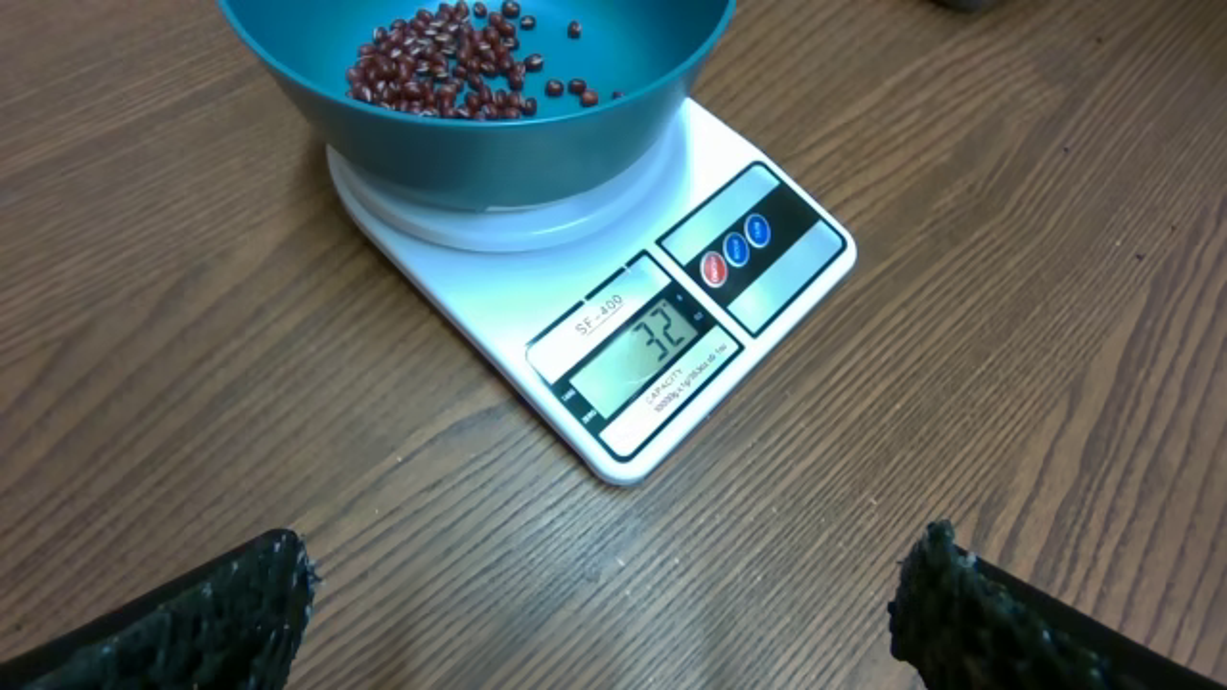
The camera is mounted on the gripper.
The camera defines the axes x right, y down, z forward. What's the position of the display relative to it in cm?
(1.4, -0.3, 23.5)

